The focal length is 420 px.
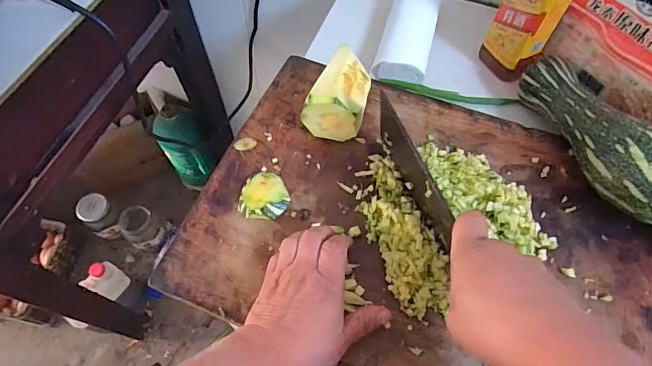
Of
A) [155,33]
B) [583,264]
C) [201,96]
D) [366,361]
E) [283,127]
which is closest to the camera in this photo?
[366,361]

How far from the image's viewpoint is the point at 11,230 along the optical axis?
2.023 feet

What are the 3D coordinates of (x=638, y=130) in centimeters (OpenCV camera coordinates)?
(28.4, -4.8, 38.2)

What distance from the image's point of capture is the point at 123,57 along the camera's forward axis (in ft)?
2.326

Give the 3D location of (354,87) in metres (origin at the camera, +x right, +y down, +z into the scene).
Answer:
(0.029, -0.099, 0.433)

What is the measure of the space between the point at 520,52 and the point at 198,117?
0.794 m

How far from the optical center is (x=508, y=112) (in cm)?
49.6

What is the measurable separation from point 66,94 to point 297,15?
1.393 ft

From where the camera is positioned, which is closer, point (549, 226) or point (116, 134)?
point (549, 226)

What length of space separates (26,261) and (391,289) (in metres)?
0.611

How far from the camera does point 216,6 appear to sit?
33.04 inches

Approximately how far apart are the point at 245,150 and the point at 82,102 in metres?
0.384

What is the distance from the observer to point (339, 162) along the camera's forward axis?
1.461 ft

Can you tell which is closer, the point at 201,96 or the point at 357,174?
the point at 357,174

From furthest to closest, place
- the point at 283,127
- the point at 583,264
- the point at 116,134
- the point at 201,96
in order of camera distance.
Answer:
the point at 116,134 > the point at 201,96 > the point at 283,127 > the point at 583,264

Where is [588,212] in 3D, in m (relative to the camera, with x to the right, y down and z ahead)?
(0.262, 0.030, 0.419)

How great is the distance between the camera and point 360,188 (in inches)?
17.03

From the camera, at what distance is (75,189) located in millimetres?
1185

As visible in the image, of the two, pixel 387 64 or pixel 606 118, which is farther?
pixel 387 64

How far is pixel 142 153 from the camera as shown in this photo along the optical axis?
129.6cm

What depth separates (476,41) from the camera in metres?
0.566

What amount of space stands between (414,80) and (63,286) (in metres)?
0.747

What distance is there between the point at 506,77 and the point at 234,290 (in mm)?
417
